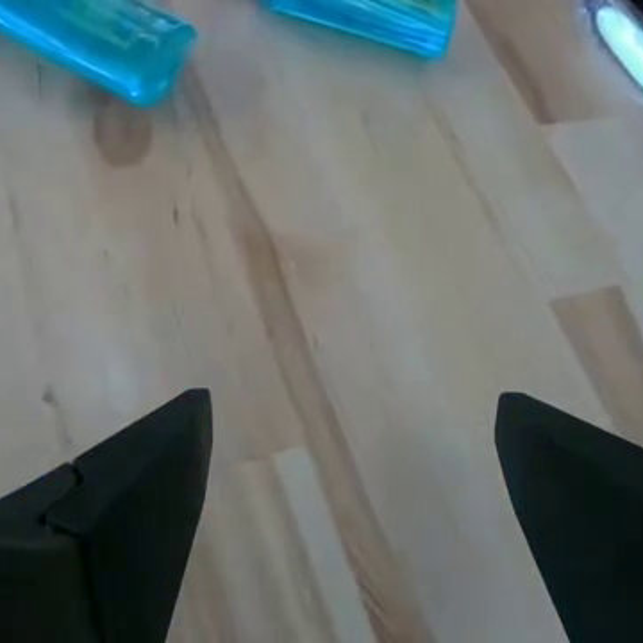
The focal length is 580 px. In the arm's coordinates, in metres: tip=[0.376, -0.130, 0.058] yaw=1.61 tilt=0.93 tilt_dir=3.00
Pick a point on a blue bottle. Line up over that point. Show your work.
Blue bottle: pixel (116, 41)
Spot straight below the gripper: (305, 490)
Error right in the picture: about -0.063 m
Error up in the picture: about 0.119 m
Picture right, in the arm's axes = (cos(yaw), sin(yaw)) = (cos(1.61), sin(1.61)) = (-0.039, 0.999)
Picture up, in the arm's axes = (-sin(yaw), cos(yaw)) = (-0.999, -0.039)
Move = error right * picture right + error up * picture up = -0.063 * (-0.039, 0.999) + 0.119 * (-0.999, -0.039) = (-0.116, -0.068) m
Goal = tip + move = (0.376, -0.130) + (-0.116, -0.068) = (0.260, -0.198) m
Distance to move = sqrt((-0.116)^2 + (-0.068)^2) = 0.134 m
Already lined up (within 0.02 m)? 0.134 >= 0.02, so no
